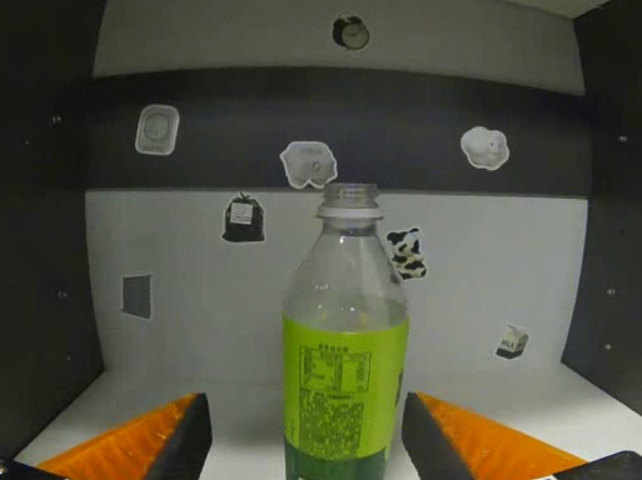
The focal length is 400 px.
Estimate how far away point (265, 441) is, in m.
0.259
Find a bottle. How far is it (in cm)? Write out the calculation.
Pixel: (342, 299)
Opposite edges: (283, 345), (406, 345)
Apparent size = 406 - 283 = 123 px
Physical size ≈ 5.5 cm
Depth = focal length * physical size / apparent size = 400 * 5.5 / 123 = 17.9 cm
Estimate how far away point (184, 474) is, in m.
0.109
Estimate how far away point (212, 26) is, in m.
0.307
